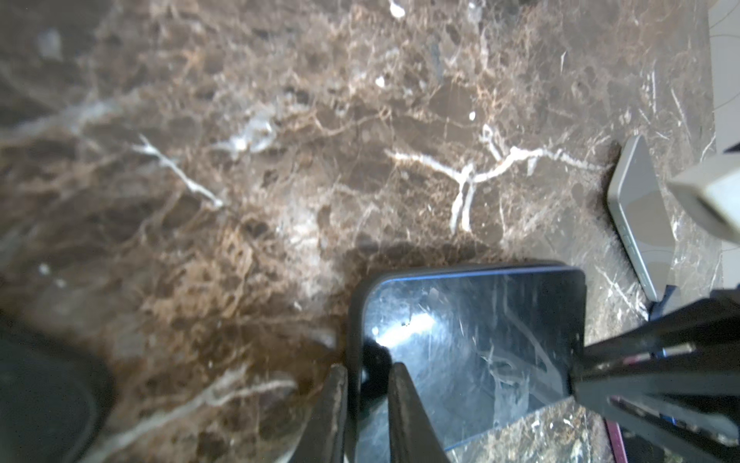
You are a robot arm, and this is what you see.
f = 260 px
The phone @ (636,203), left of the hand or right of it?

right

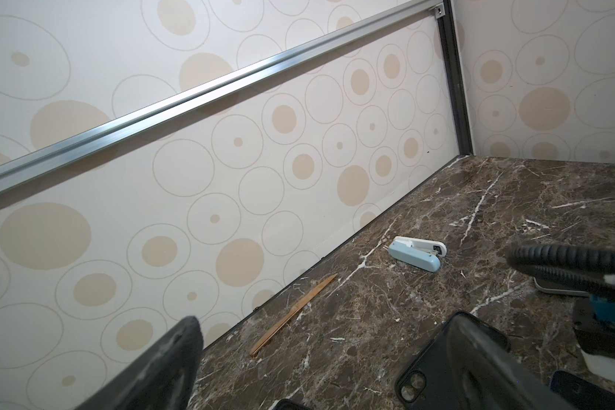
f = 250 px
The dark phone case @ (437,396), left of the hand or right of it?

right

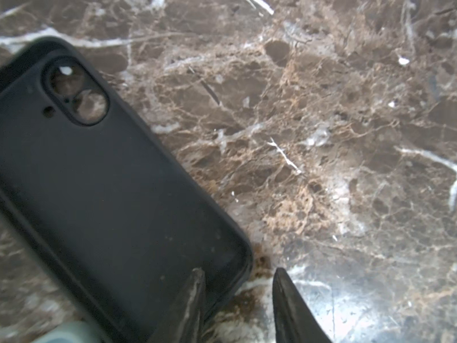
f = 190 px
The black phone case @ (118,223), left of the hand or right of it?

left

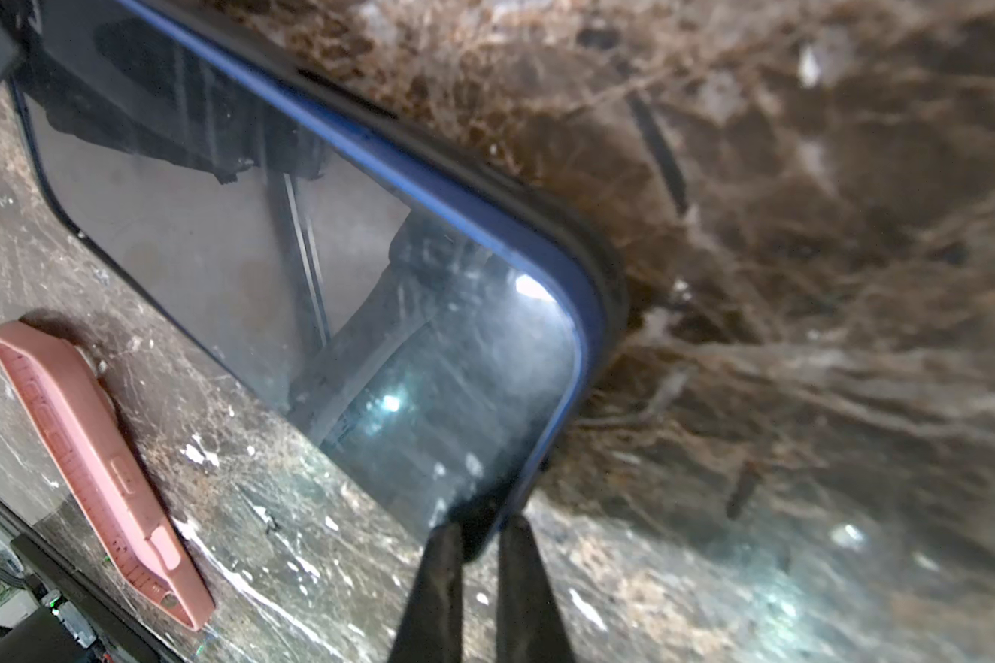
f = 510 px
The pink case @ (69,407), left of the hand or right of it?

left

